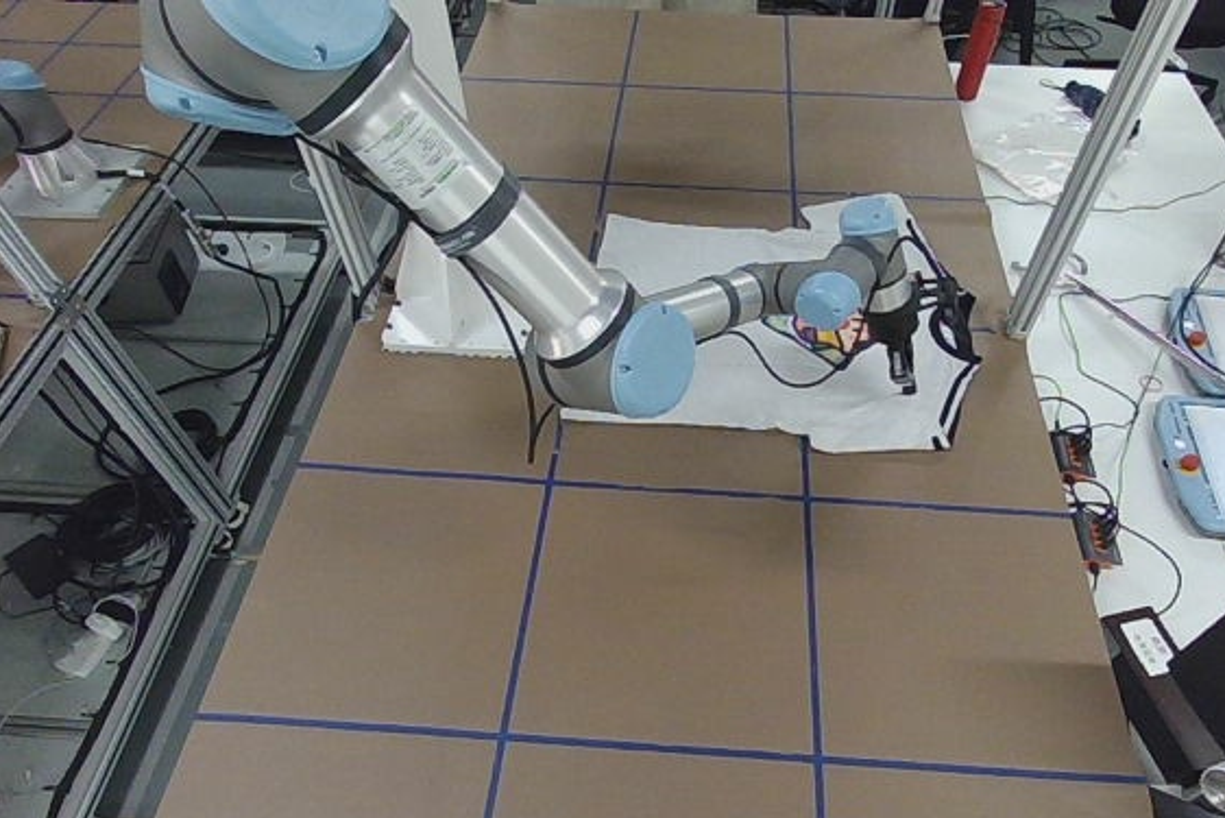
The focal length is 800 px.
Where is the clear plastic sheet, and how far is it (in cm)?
(1036, 158), 196.0 cm
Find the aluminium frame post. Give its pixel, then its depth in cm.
(1156, 46), 101.8 cm
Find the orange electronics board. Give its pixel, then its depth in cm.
(1075, 456), 138.0 cm
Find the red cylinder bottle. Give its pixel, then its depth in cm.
(986, 35), 197.6 cm
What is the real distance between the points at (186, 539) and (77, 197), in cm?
81.4
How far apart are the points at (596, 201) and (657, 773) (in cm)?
119.6
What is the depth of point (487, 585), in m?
1.153
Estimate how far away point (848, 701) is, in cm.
105.5
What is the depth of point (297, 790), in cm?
98.4
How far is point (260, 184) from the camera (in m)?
3.208
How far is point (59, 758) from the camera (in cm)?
173.6
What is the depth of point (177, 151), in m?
1.843
